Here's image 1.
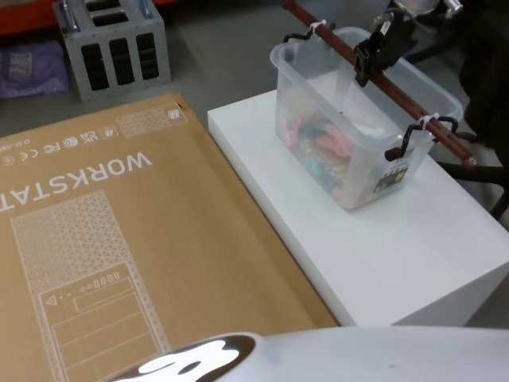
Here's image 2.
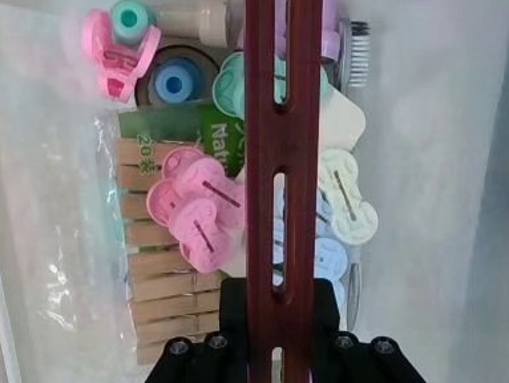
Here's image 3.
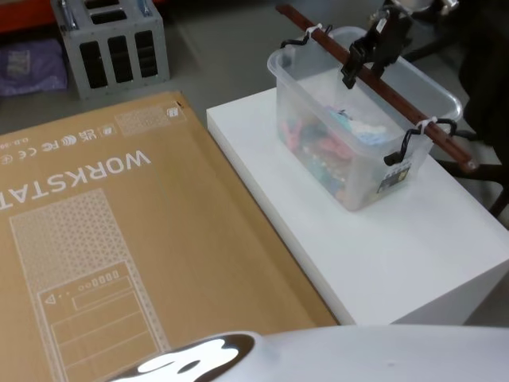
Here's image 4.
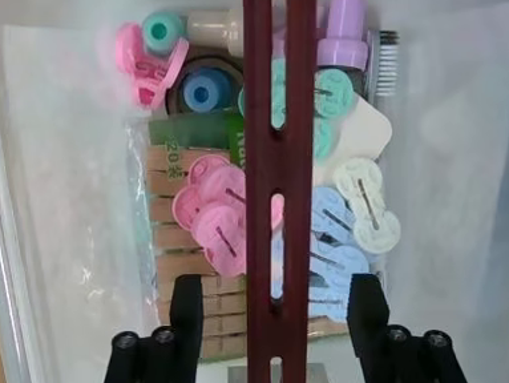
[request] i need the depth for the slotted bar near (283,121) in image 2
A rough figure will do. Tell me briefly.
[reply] It's roughly 15 cm from the lens.
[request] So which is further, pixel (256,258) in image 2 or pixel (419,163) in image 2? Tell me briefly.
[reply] I'd go with pixel (419,163) in image 2.
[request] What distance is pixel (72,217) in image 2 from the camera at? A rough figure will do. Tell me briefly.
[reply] Looks like 30 cm.
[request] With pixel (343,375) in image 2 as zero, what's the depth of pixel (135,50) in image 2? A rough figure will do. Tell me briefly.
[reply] 14 cm.
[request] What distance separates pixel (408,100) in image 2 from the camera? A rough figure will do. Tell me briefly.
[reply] Its depth is about 29 cm.
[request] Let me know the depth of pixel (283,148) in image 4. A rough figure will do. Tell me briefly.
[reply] Estimated at 15 cm.
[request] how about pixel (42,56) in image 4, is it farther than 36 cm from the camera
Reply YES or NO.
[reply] NO
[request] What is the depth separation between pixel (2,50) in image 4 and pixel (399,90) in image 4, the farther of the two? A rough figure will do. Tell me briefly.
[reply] Close to 12 cm.
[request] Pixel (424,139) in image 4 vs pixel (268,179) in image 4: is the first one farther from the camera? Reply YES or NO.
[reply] YES
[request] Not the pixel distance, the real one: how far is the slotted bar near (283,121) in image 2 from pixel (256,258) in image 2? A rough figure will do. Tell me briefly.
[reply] About 4 cm, straight-line.
